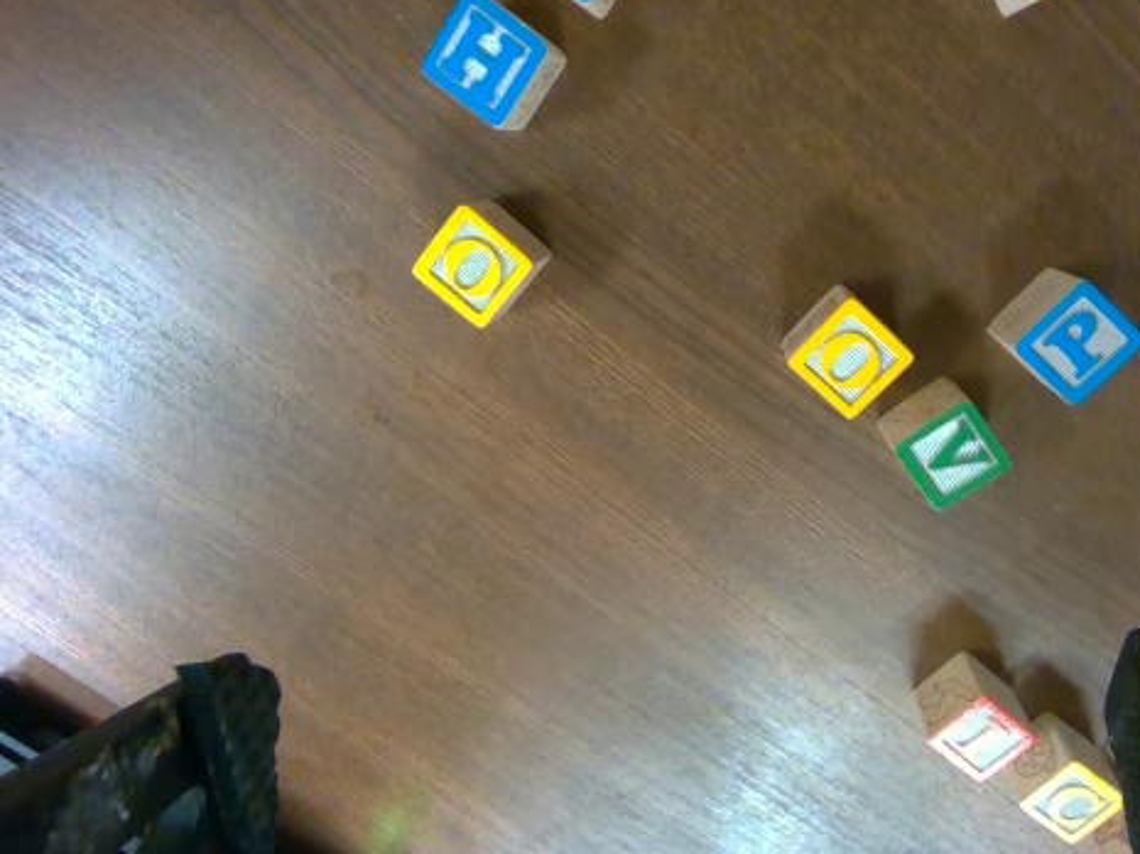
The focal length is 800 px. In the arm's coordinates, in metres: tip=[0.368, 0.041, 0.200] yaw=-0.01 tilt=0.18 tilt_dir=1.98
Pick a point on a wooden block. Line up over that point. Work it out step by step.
Wooden block: pixel (849, 354)
Where the gripper would land: (708, 344)
Error right in the image: about 0.047 m
Error up in the image: about 0.004 m
Image right, in the arm's axes = (cos(yaw), sin(yaw)) = (cos(-0.01), sin(-0.01)) = (1.000, -0.010)
Image up, in the arm's axes = (-sin(yaw), cos(yaw)) = (0.010, 1.000)
Move = error right * image right + error up * image up = 0.047 * (1.000, -0.010) + 0.004 * (0.010, 1.000) = (0.047, 0.004) m
Goal = tip + move = (0.368, 0.041) + (0.047, 0.004) = (0.415, 0.045) m
Distance to move = sqrt(0.047^2 + 0.004^2) = 0.047 m
Lined up before moving (within 0.02 m)? 0.047 >= 0.02, so no
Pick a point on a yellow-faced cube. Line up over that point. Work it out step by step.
Yellow-faced cube: pixel (484, 256)
Where the gripper would land: (708, 344)
Error right in the image: about -0.073 m
Error up in the image: about 0.034 m
Image right, in the arm's axes = (cos(yaw), sin(yaw)) = (cos(-0.01), sin(-0.01)) = (1.000, -0.010)
Image up, in the arm's axes = (-sin(yaw), cos(yaw)) = (0.010, 1.000)
Move = error right * image right + error up * image up = -0.073 * (1.000, -0.010) + 0.034 * (0.010, 1.000) = (-0.073, 0.035) m
Goal = tip + move = (0.368, 0.041) + (-0.073, 0.035) = (0.295, 0.076) m
Distance to move = sqrt((-0.073)^2 + 0.035^2) = 0.081 m
Lined up before moving (within 0.02 m)? 0.081 >= 0.02, so no
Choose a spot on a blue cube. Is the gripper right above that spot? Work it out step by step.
Blue cube: pixel (496, 65)
Where the gripper would land: (708, 344)
Error right in the image: about -0.066 m
Error up in the image: about 0.092 m
Image right, in the arm's axes = (cos(yaw), sin(yaw)) = (cos(-0.01), sin(-0.01)) = (1.000, -0.010)
Image up, in the arm's axes = (-sin(yaw), cos(yaw)) = (0.010, 1.000)
Move = error right * image right + error up * image up = -0.066 * (1.000, -0.010) + 0.092 * (0.010, 1.000) = (-0.065, 0.093) m
Goal = tip + move = (0.368, 0.041) + (-0.065, 0.093) = (0.303, 0.134) m
Distance to move = sqrt((-0.065)^2 + 0.093^2) = 0.113 m
Lined up (within 0.02 m)? 0.113 >= 0.02, so no
